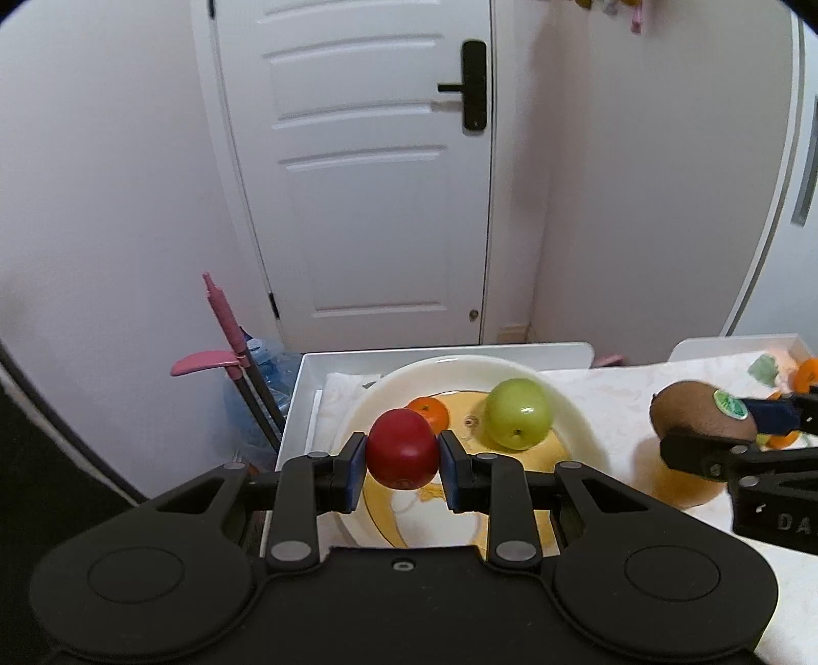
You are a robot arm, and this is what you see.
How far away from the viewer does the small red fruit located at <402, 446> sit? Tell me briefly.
Depth: 14 centimeters.

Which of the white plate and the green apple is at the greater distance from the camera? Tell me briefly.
The white plate is the more distant one.

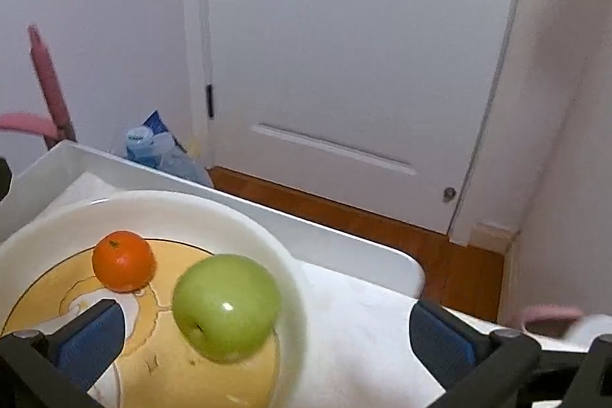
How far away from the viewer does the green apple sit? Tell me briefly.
Depth: 22 centimeters.

